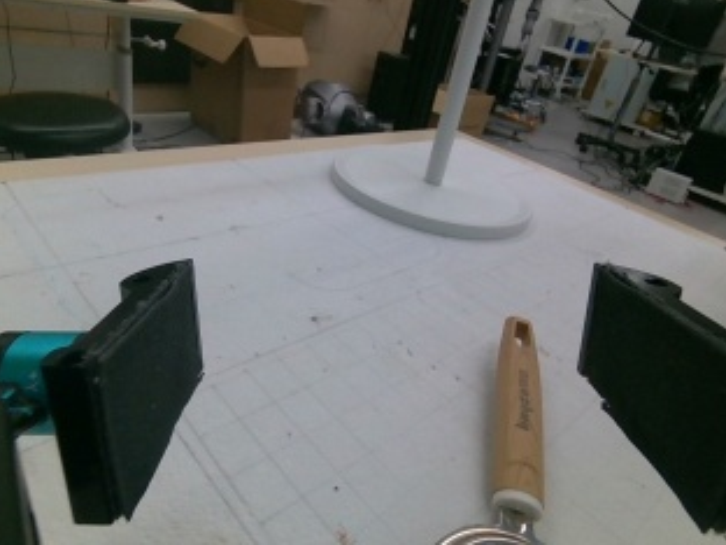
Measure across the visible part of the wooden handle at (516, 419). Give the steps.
Real size ≈ 2.0 cm
Endpoints: (496, 419), (541, 419)
Size in pixels = 541 − 496 = 45 px
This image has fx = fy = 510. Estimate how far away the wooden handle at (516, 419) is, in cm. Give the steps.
Distance = focal length × real size / size in pixels = 510 × 2.0 / 45 = 22.7 cm
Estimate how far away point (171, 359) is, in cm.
8.5
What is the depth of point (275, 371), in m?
0.262
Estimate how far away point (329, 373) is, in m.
0.267
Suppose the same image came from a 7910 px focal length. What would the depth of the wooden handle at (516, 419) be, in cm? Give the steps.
Distance = focal length × real size / size in pixels = 7910 × 2.0 / 45 = 351.6 cm
